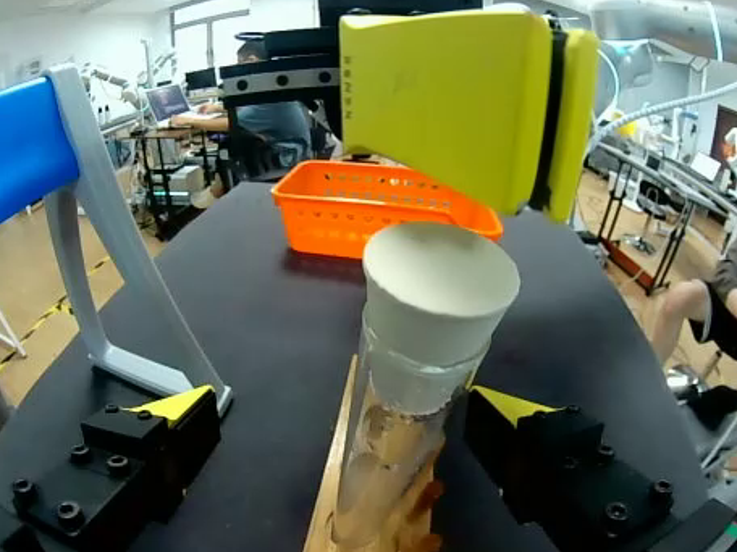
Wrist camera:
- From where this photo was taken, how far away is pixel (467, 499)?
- 202 millimeters or so.
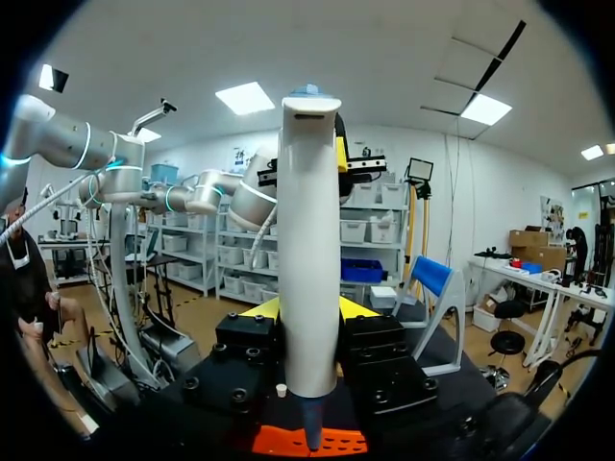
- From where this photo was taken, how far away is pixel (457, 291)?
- 324 millimeters or so.
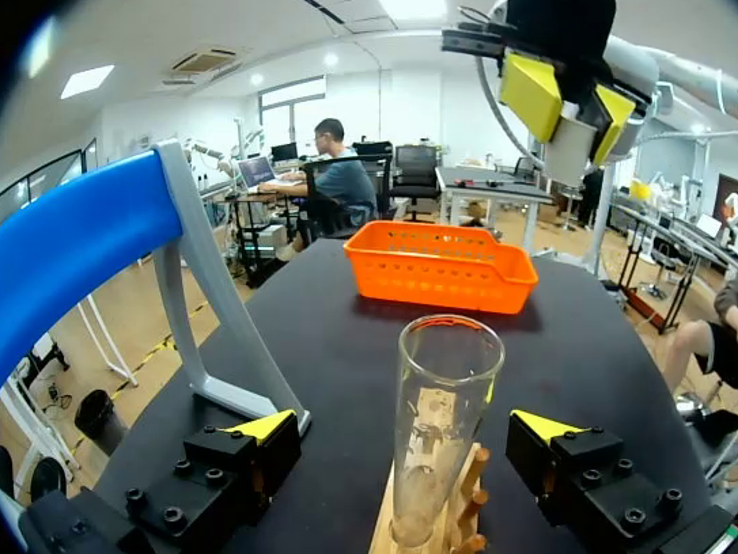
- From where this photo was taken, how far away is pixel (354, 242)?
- 468 millimeters or so.
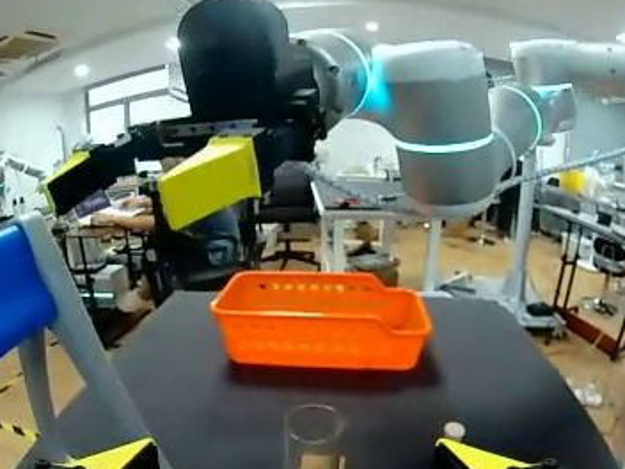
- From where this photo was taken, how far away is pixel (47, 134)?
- 4648 millimeters or so.
